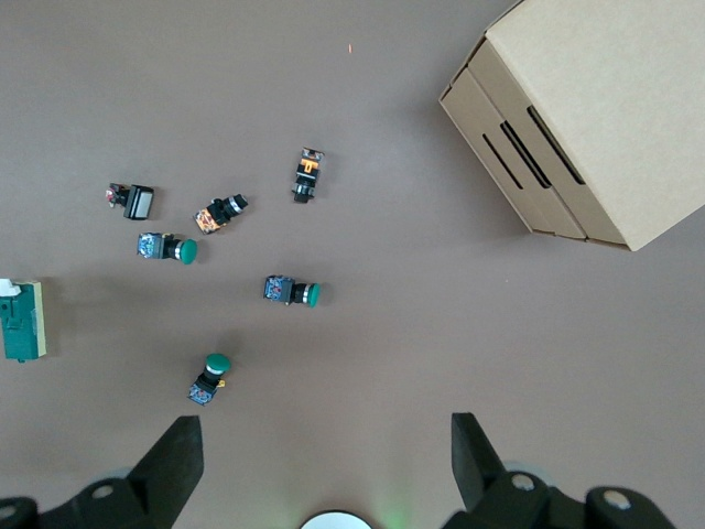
**What's the camera depth reading for the load switch at x=22, y=320? Report lengths in cm. Format: JSON**
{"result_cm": 64.6}

**For this image, determine the depth of the surface at x=306, y=288. Report lengths in cm. Format: JSON**
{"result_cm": 64.0}

**Which is at a greater distance from the camera, the surface at x=102, y=453 or the surface at x=516, y=192? Format: JSON**
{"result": "surface at x=102, y=453"}

**If you stretched a string from the load switch at x=22, y=320 straight to the surface at x=306, y=288, how long would it be? Report lengths in cm. Format: JSON**
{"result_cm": 44.0}

**The surface at x=598, y=129 is how far from the camera? Report lengths in cm. Format: JSON**
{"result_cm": 37.7}

